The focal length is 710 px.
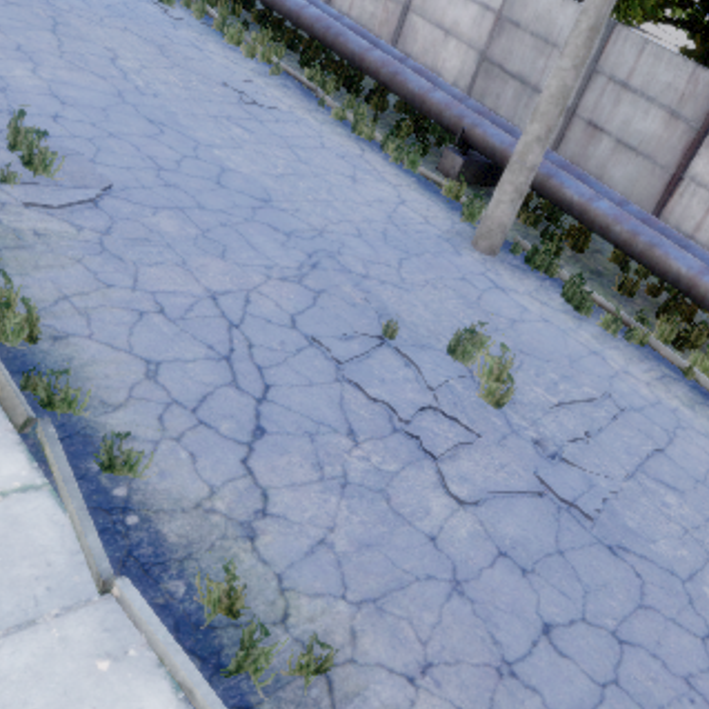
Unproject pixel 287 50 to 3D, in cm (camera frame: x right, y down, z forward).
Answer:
(-149, -749, 1867)

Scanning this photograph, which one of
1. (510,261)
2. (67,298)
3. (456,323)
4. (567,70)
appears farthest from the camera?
(510,261)

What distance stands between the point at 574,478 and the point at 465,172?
29.0ft

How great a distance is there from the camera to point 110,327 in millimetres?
6774

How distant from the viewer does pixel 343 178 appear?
1228cm

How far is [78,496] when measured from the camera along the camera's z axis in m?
4.89

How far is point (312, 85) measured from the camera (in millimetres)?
16193

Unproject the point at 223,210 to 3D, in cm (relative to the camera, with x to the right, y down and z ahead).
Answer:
(-161, -182, 964)

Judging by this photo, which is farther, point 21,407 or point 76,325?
point 76,325

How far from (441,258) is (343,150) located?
385 centimetres

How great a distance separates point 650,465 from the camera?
25.7 feet

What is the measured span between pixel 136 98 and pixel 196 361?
6774mm

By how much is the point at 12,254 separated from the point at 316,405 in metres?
3.17

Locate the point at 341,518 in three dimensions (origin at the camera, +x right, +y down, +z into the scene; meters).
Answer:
(-0.08, 1.32, 5.63)

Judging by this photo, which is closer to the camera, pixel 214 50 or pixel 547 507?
pixel 547 507

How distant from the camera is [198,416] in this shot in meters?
6.14

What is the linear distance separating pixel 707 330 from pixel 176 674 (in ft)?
36.7

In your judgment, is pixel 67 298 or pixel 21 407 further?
pixel 67 298

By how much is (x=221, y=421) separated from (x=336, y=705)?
266 centimetres

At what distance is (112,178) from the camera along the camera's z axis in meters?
9.29

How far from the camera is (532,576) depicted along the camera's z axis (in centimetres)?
572

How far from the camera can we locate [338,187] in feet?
38.9

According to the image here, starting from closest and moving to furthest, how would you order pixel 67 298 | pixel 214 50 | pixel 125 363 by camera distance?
pixel 125 363 < pixel 67 298 < pixel 214 50
